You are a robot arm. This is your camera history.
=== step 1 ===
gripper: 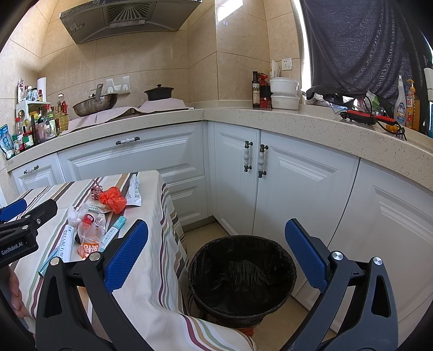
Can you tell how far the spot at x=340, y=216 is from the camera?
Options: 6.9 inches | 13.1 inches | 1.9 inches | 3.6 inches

13.1 inches

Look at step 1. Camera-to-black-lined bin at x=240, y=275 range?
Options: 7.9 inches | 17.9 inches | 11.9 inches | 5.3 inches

17.9 inches

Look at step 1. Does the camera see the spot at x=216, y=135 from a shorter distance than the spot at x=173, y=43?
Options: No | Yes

Yes

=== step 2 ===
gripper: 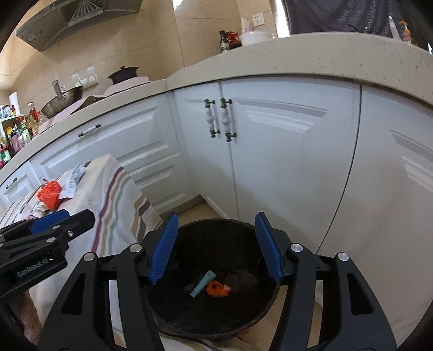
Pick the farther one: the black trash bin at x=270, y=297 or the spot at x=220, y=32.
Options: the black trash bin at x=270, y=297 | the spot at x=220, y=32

the spot at x=220, y=32

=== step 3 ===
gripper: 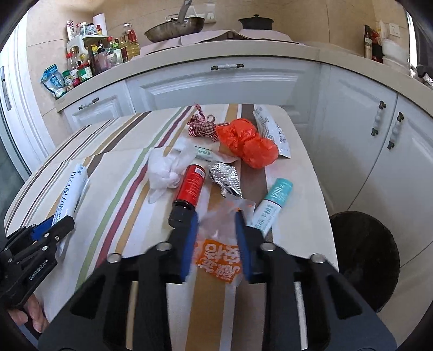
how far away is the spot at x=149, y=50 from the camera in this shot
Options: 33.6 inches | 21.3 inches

21.3 inches

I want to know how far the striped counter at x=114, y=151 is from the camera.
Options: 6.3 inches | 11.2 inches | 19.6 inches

11.2 inches

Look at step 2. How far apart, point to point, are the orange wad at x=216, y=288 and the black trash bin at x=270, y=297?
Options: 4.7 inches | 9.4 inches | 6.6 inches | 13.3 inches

6.6 inches

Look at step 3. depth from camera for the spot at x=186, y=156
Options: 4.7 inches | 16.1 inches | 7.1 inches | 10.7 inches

7.1 inches

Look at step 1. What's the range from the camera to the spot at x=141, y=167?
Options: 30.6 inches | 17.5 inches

30.6 inches

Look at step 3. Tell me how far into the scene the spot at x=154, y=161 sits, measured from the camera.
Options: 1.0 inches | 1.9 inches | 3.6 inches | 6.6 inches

6.6 inches

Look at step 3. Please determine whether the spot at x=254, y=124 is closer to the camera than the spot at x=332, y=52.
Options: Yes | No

Yes

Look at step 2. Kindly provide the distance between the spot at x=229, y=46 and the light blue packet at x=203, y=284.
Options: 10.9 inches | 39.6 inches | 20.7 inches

39.6 inches

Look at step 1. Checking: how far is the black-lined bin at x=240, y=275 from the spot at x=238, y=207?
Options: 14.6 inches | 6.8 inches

14.6 inches

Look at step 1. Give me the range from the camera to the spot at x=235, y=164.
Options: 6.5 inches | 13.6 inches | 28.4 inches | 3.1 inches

28.4 inches

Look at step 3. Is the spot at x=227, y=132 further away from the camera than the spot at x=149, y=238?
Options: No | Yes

Yes

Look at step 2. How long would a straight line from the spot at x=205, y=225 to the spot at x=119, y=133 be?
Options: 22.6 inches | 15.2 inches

22.6 inches

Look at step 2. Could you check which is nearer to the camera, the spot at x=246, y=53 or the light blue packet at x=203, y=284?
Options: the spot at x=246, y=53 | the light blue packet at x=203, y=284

the spot at x=246, y=53

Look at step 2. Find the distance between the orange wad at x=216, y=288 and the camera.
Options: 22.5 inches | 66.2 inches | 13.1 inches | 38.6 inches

13.1 inches

